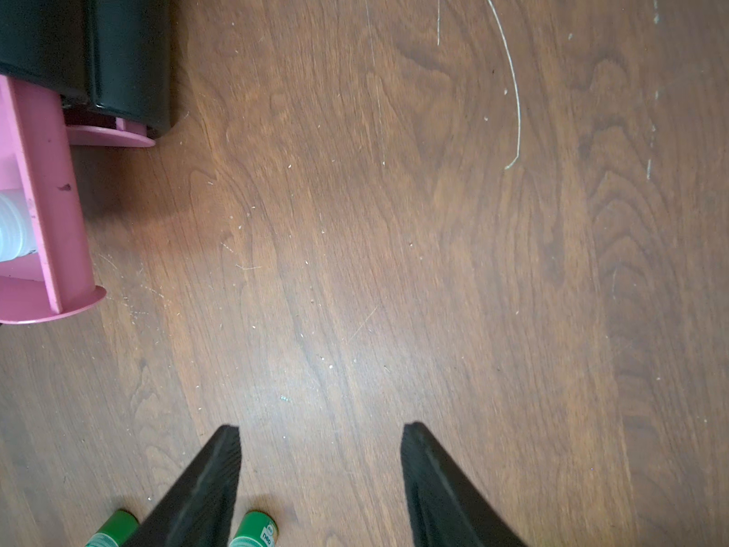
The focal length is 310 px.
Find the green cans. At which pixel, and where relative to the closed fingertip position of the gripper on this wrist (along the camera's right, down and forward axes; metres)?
[255, 528], offset (-0.076, 0.140, 0.142)

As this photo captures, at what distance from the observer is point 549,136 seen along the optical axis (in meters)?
0.19

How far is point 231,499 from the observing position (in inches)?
3.11

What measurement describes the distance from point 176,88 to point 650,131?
0.29m

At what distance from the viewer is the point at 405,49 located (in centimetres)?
18.5

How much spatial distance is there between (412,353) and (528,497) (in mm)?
120

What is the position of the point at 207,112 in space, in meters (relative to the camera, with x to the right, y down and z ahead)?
(-0.110, -0.105, 0.201)

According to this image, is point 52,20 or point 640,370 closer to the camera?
point 52,20

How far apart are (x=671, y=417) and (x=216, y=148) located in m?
0.33

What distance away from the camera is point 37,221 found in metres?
0.12

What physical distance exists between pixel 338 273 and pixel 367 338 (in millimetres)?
47

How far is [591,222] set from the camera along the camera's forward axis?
0.633ft

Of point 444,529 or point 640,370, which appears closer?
point 444,529

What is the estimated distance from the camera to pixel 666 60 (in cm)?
17.7

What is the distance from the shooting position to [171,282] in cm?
22.4

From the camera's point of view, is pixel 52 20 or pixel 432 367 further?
pixel 432 367

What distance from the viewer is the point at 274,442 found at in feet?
0.78

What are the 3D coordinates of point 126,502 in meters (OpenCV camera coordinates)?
(-0.224, 0.201, 0.264)
